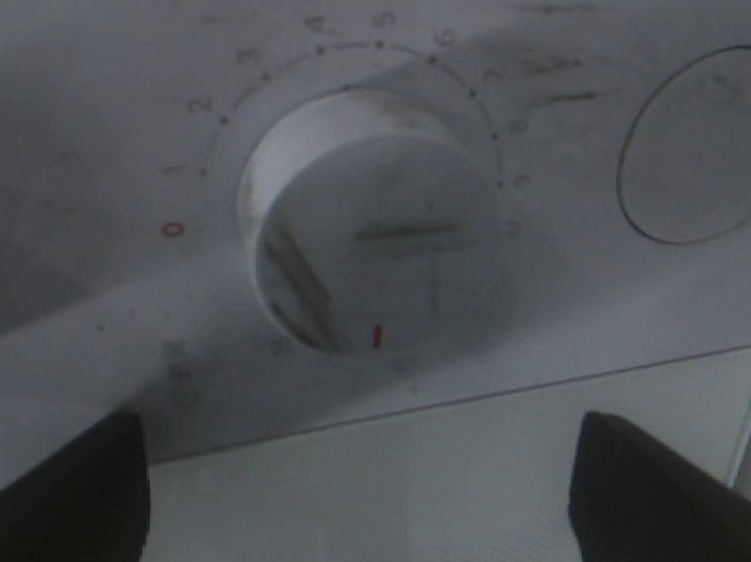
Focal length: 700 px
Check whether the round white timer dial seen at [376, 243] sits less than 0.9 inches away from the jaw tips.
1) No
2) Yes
1
